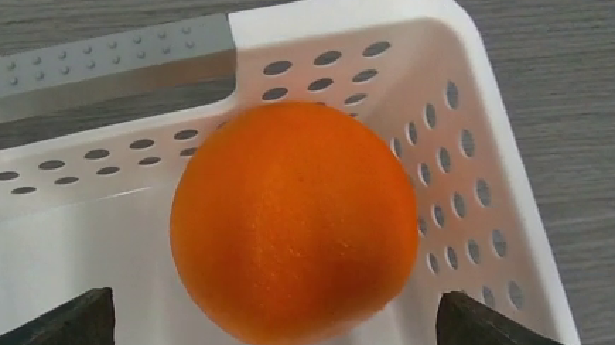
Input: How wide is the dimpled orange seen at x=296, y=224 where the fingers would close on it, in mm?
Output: ~73 mm
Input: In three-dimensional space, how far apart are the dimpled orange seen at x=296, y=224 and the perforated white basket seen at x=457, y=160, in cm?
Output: ~5.5 cm
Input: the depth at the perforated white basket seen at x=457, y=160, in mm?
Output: ~164 mm
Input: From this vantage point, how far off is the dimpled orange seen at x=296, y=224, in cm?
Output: ~14.7 cm
